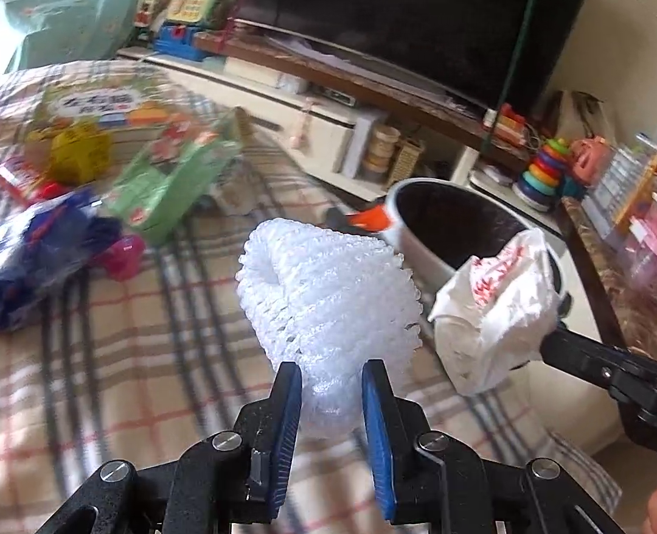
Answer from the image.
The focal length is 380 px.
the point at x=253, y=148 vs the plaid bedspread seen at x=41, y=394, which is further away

the point at x=253, y=148

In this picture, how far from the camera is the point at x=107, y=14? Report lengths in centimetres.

about 117.1cm

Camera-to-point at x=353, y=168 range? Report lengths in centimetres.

about 126.5cm

